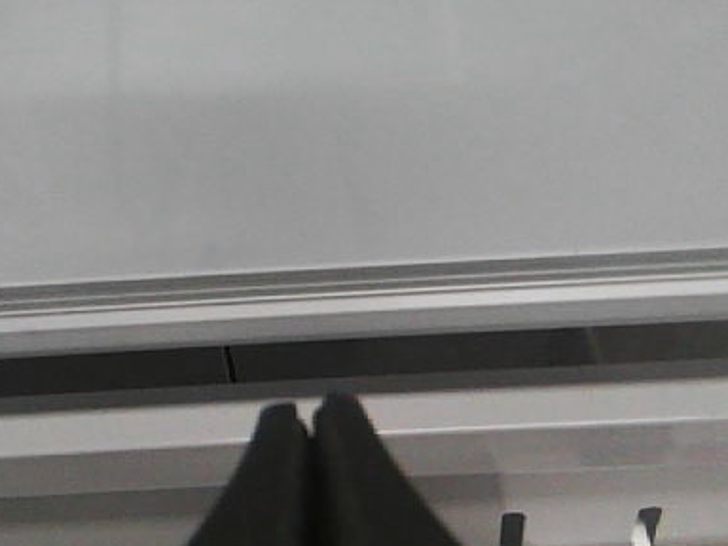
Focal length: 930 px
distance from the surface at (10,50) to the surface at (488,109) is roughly 0.106 m
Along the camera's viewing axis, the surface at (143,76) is 0.201 m out.
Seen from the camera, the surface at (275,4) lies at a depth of 0.196 m.
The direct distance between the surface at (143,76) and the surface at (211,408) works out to 0.097 m.
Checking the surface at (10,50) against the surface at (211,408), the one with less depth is the surface at (10,50).
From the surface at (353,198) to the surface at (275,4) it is 0.050 m.
